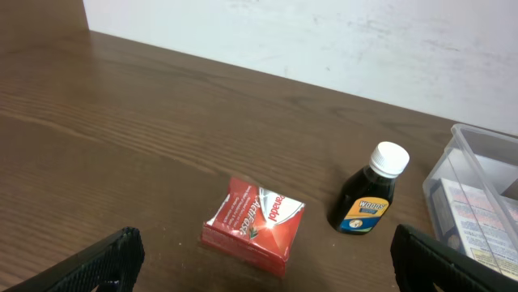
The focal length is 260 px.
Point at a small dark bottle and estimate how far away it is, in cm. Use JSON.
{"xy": [364, 202], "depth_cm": 26.2}
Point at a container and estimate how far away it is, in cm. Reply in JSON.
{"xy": [470, 186], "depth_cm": 29.1}
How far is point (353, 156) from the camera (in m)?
0.413
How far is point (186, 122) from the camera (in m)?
0.415
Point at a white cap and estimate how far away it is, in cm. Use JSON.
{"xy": [389, 157], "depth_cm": 23.3}
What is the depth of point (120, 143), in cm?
35.5
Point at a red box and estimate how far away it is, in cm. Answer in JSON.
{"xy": [251, 229], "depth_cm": 24.2}
